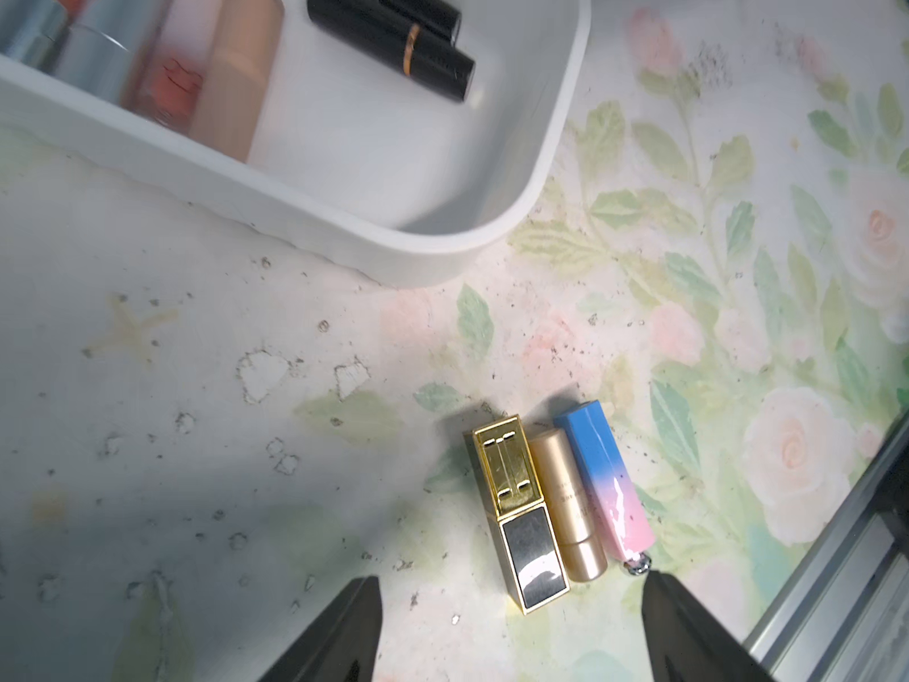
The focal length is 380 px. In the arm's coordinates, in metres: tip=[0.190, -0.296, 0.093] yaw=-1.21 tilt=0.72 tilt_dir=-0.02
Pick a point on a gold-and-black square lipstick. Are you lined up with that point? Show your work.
Gold-and-black square lipstick: pixel (521, 518)
Going straight down, the gripper lands at: (454, 519)
Gap right in the image ≈ 0.025 m
Gap up in the image ≈ 0.002 m
Image right, in the arm's axes = (cos(yaw), sin(yaw)) = (cos(-1.21), sin(-1.21)) = (0.353, -0.936)
Image up, in the arm's axes = (-sin(yaw), cos(yaw)) = (0.936, 0.353)
Move = gap right * image right + gap up * image up = 0.025 * (0.353, -0.936) + 0.002 * (0.936, 0.353) = (0.011, -0.023) m
Target = tip + move = (0.190, -0.296) + (0.011, -0.023) = (0.201, -0.319) m
Distance to move = sqrt(0.011^2 + (-0.023)^2) = 0.025 m
Lined up (within 0.02 m)? 0.025 >= 0.02, so no
